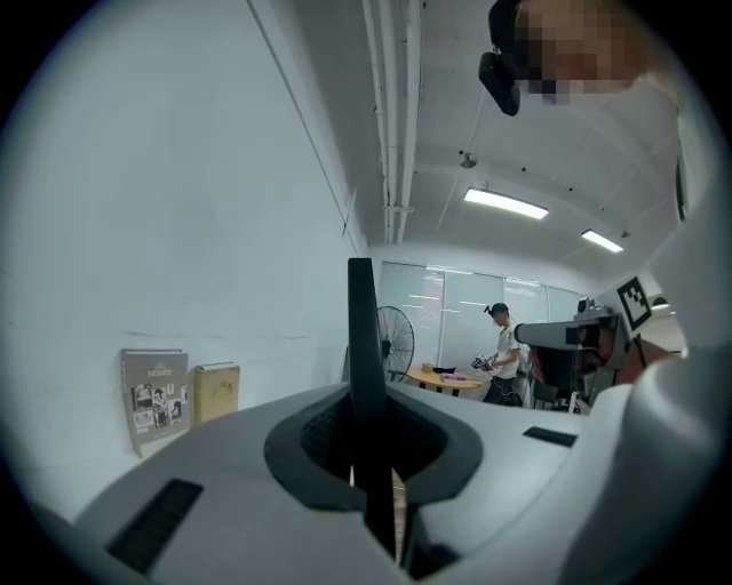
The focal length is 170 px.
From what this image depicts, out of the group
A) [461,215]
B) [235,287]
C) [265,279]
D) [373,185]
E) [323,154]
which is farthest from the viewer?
[461,215]

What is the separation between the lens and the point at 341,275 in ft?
5.855

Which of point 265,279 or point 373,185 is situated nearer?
point 265,279

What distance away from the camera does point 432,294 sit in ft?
9.396

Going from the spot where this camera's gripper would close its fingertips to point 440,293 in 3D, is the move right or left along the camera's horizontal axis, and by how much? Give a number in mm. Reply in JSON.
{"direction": "right", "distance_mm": 1293}

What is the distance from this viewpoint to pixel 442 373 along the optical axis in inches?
83.47

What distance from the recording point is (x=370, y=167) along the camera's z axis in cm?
227.0

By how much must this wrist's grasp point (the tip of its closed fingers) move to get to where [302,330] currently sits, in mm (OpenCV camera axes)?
(-417, 187, 961)

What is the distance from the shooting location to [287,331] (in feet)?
2.953

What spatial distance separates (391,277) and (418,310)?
741 millimetres

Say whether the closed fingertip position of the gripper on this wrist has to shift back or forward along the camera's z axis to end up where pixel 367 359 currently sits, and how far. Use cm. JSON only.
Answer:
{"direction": "back", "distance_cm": 3.3}

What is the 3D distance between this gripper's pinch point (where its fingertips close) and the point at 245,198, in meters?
0.712

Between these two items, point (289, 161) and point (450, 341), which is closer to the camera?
point (289, 161)

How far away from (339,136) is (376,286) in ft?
7.402

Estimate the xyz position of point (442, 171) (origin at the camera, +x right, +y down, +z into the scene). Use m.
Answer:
(1.230, -1.969, 2.313)

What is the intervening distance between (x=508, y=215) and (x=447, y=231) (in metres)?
1.560

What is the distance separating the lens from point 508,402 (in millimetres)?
1590

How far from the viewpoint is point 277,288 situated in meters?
0.776

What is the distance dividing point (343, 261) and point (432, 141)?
7.359 feet

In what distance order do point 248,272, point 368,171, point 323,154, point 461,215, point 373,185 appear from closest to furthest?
point 248,272
point 323,154
point 368,171
point 373,185
point 461,215

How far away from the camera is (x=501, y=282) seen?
2.711m

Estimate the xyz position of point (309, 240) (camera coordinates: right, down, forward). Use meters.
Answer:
(-0.354, -0.336, 1.033)

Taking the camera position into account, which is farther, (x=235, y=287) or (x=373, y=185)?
(x=373, y=185)

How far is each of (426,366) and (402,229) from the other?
2102 mm

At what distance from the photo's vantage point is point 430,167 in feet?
7.574

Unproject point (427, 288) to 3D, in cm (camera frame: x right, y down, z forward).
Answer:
(106.8, -9.2, 290.2)

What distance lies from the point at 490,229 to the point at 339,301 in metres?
3.307
